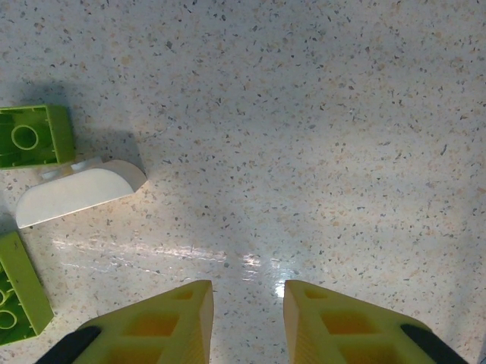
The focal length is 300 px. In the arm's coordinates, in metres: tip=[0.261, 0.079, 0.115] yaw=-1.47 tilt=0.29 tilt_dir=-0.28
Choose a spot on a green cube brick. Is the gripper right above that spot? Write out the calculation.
Green cube brick: at (26, 312)
Spot straight below the gripper: (230, 207)
Error right in the image ~ -0.123 m
Error up in the image ~ -0.054 m
Image right, in the arm's axes = (cos(yaw), sin(yaw)) = (cos(-1.47), sin(-1.47)) = (0.101, -0.995)
Image up, in the arm's axes = (-sin(yaw), cos(yaw)) = (0.995, 0.101)
Move = error right * image right + error up * image up = -0.123 * (0.101, -0.995) + (-0.054) * (0.995, 0.101) = (-0.066, 0.117) m
New position = tip + move = (0.261, 0.079) + (-0.066, 0.117) = (0.195, 0.196) m
Distance to move = sqrt((-0.066)**2 + 0.117**2) = 0.134 m
Lined up (within 0.02 m)? 0.134 >= 0.02, so no
